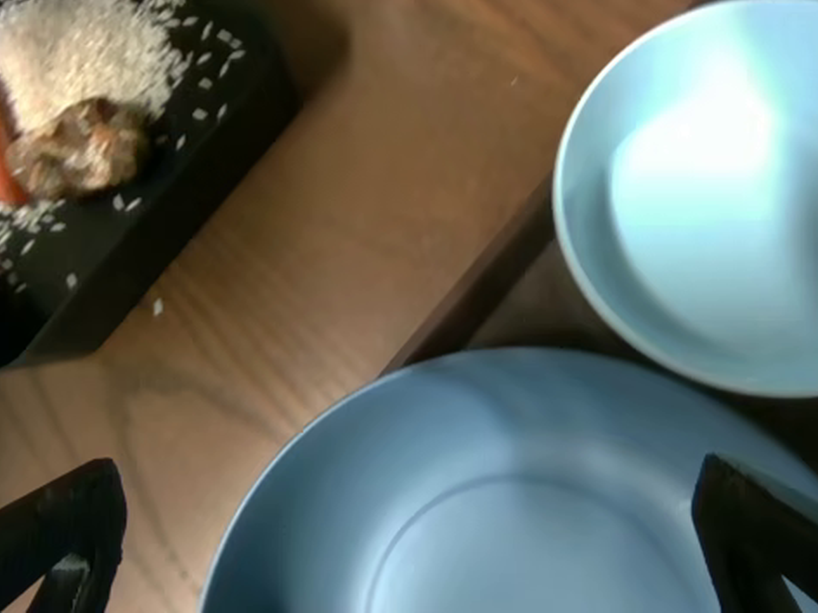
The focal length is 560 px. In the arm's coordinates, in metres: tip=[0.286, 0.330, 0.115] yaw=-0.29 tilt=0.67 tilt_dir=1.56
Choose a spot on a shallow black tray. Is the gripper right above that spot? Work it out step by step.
Shallow black tray: pixel (4, 328)
Spot straight below the gripper: (475, 460)
Offset right in the image ≈ -0.217 m
Offset up in the image ≈ 0.054 m
Image right, in the arm's axes = (cos(yaw), sin(yaw)) = (cos(-0.29), sin(-0.29)) = (0.958, -0.286)
Image up, in the arm's axes = (-sin(yaw), cos(yaw)) = (0.286, 0.958)
Move = offset right · image right + offset up · image up = -0.217 · (0.958, -0.286) + 0.054 · (0.286, 0.958) = (-0.192, 0.114) m
New position = tip + move = (0.286, 0.330) + (-0.192, 0.114) = (0.094, 0.444) m
Distance to move = √((-0.192)² + 0.114²) = 0.223 m
Lined up (within 0.02 m)? 0.223 ≥ 0.02, so no
